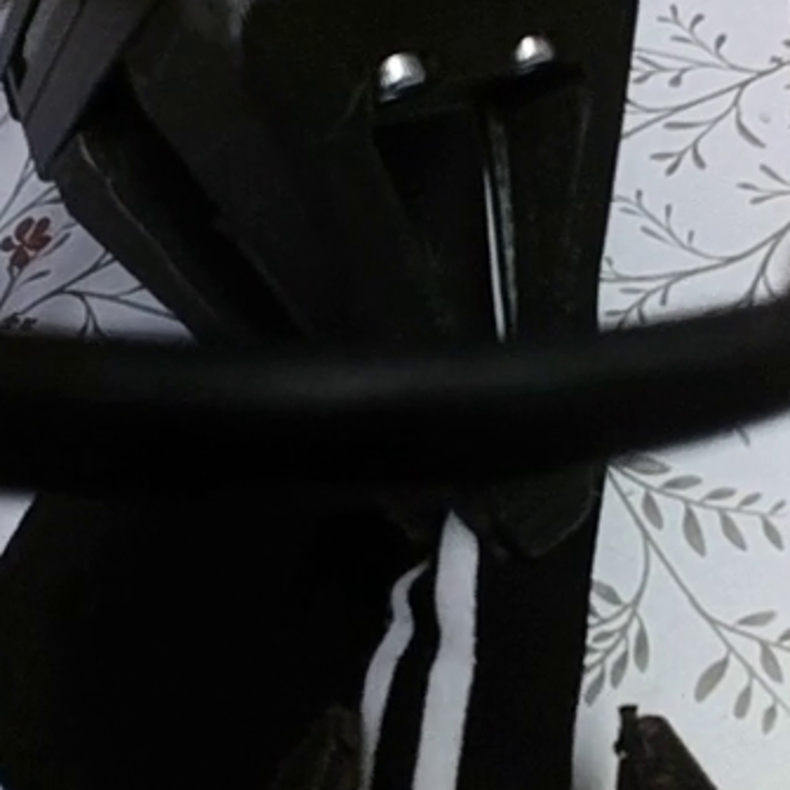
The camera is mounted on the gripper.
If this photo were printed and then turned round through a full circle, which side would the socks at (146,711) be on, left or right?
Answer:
left
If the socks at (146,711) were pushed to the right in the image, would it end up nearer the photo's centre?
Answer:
yes
